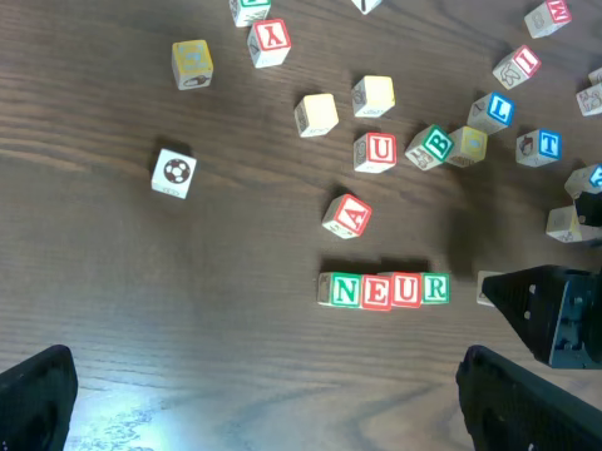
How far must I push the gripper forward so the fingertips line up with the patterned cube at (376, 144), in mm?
312 mm
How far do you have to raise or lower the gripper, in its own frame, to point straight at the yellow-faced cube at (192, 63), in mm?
Up by 44 mm
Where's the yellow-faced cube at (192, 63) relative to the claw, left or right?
Left
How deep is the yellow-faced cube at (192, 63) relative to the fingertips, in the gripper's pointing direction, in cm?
31.0 cm
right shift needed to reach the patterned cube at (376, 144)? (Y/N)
Y
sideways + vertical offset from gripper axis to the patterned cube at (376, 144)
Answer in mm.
Right by 108 mm, down by 28 mm
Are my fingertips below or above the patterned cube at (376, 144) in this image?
Below
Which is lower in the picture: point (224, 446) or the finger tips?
Point (224, 446)
